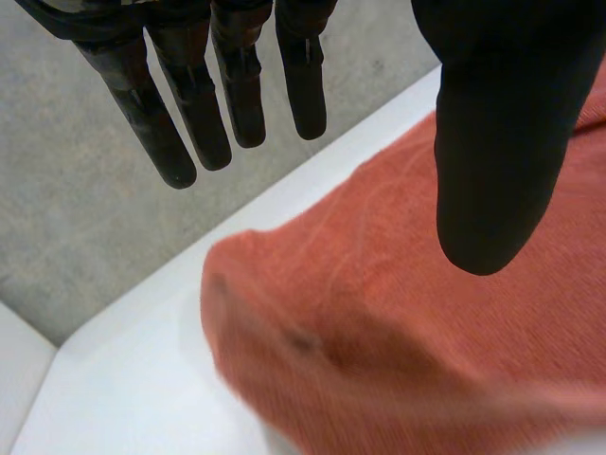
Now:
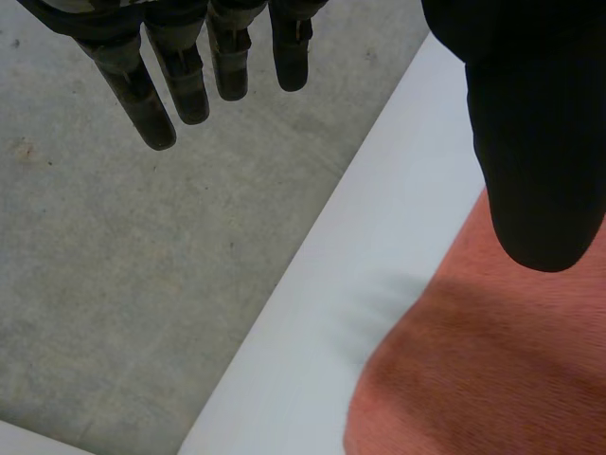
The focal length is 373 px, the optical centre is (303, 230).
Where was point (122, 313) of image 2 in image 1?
[72, 194]
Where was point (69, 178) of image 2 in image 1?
[68, 57]
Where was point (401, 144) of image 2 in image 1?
[365, 150]
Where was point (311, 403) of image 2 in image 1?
[198, 320]
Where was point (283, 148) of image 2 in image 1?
[269, 112]
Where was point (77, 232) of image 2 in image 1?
[57, 107]
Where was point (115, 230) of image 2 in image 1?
[93, 120]
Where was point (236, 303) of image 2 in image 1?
[175, 226]
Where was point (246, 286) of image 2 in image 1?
[190, 216]
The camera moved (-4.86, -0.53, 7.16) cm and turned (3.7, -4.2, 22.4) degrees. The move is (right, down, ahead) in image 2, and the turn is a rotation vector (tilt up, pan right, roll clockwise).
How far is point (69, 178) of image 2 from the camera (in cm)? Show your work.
Same point in image 1: (68, 57)
Lens distortion: small
With the camera's turn undone = (68, 57) rotated by (-3.7, 4.2, -22.4) degrees = (68, 182)
Disparity in y = 182 - 178 = 4 px, too small to triangulate
Depth: about 51.9 cm
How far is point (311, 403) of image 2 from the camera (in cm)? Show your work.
Same point in image 1: (198, 320)
Lens distortion: small
With the camera's turn undone = (198, 320) rotated by (-3.7, 4.2, -22.4) degrees = (271, 372)
Disparity in x = 271 - 311 = -40 px
Pixels from centre = 271 - 303 = -32 px
Depth = (focal length * move right - pixels from centre * move ahead) / disparity = (373 * (-4.86) - (-32) * 7.16) / (-40) = (-1812.78 - (-229.12)) / (-40) = -1583.66 / (-40) = 39.6 cm
